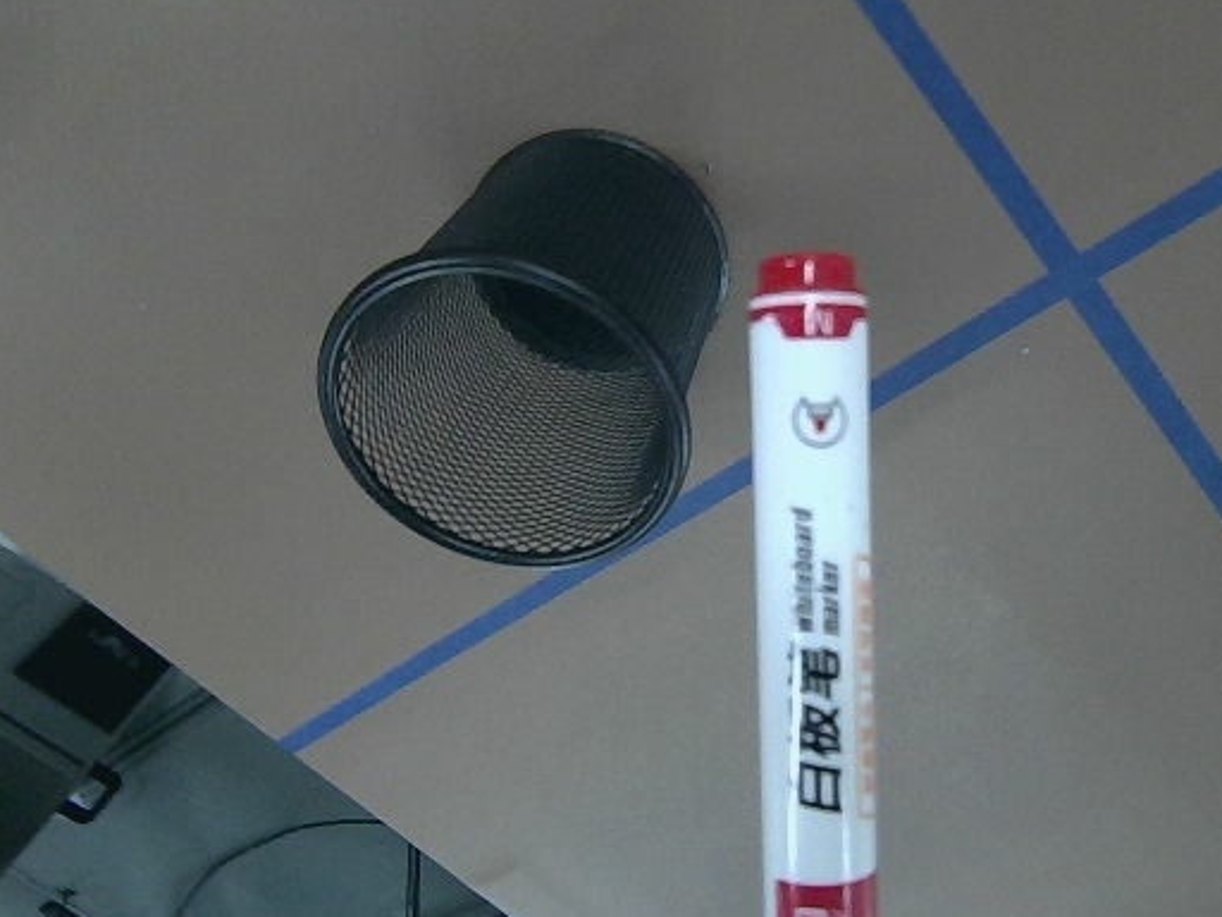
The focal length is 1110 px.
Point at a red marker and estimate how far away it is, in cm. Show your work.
Location: (807, 335)
Endpoints: (760, 647), (872, 645)
Size in pixels = sqrt((872 - 760)^2 + (647 - 645)^2) = 112 px
True size: about 1.3 cm
Depth = focal length * true size / size in pixels = 1110 * 1.3 / 112 = 12.9 cm
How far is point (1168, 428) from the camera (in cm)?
35.6
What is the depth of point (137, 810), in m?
1.85
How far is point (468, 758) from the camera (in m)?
0.50
